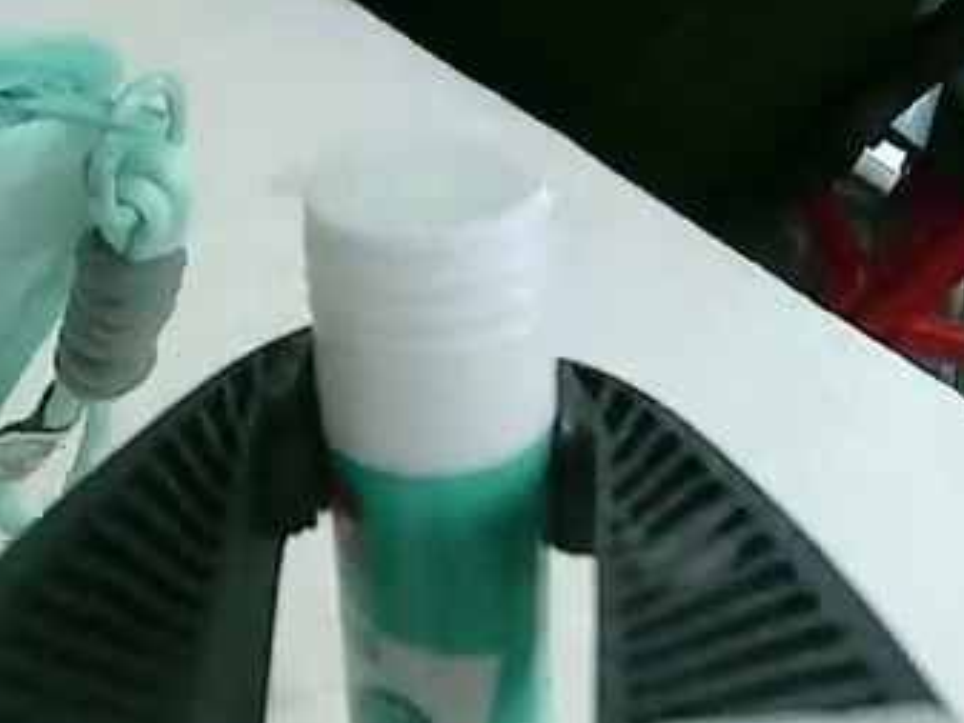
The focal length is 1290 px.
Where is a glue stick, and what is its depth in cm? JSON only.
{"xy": [427, 244], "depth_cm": 11.6}
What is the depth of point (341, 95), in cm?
52.4
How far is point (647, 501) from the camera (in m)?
0.112
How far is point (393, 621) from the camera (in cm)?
13.2
